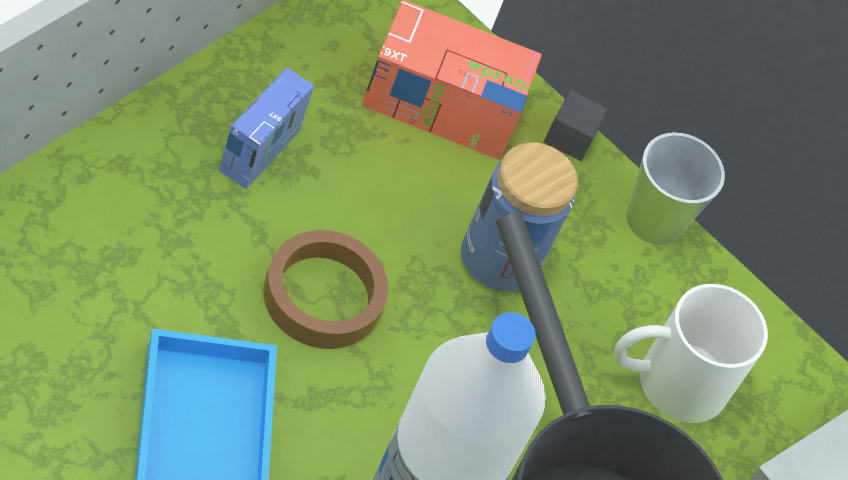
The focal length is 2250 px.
**How far back from the spot at 306,339 is the spot at 655,36 along the optical axis? Use a full sentence.**
The spot at 655,36 sits deeper in the scene than the spot at 306,339, by 0.57 m.

**Is the spot at 690,129 nearer the camera than the cup at 673,186, or is it the reverse? Use a full sentence.**
Looking at the spot at 690,129 and the cup at 673,186, what sits nearer the lens is the cup at 673,186.

**distance camera the box at 266,128
Use a full sentence.**
The camera is separated from the box at 266,128 by 1.84 m.

**the depth at the spot at 420,442? Use a full sentence.**
Seen from the camera, the spot at 420,442 lies at a depth of 1.57 m.

**Give me the depth of the spot at 161,408. Use a full sentence.**
Relative to the camera, the spot at 161,408 sits at a depth of 1.75 m.

**What's the distance from my viewpoint to the spot at 669,397? Use a full sentence.**
The distance between the lens and the spot at 669,397 is 1.84 m.

**depth from camera for the spot at 291,123
Use a full sentence.**
The photo places the spot at 291,123 at a depth of 1.89 m.

